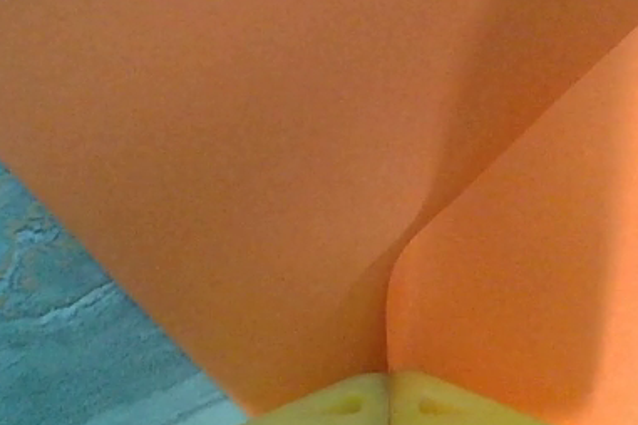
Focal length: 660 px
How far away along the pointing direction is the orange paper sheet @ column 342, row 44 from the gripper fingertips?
0.8 inches
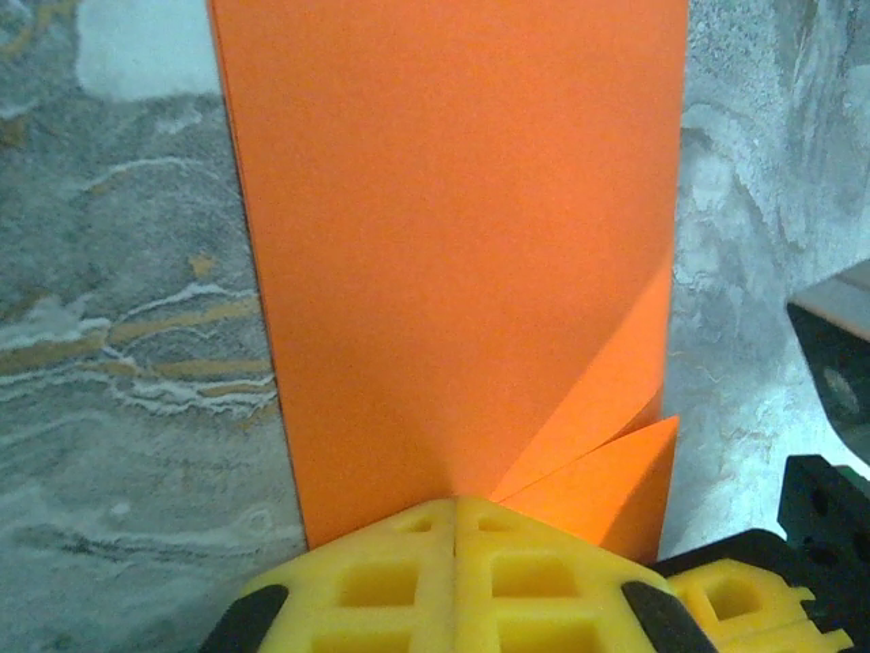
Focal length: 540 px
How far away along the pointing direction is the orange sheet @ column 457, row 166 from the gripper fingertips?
0.6 inches
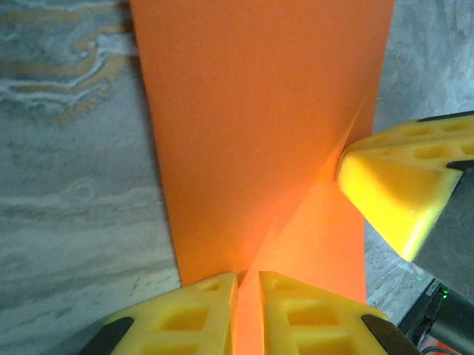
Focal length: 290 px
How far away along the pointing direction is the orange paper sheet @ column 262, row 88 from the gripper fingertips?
0.4 inches
